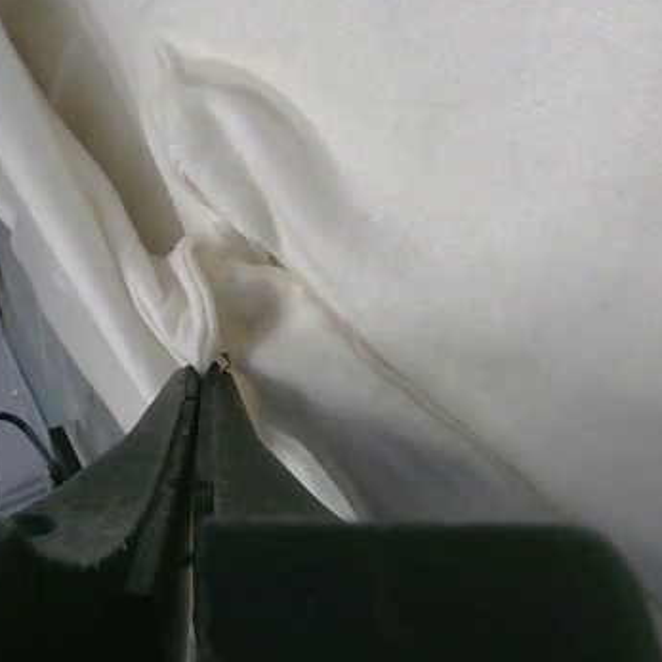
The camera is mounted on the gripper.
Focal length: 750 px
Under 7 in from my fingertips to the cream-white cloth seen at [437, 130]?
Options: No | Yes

Yes

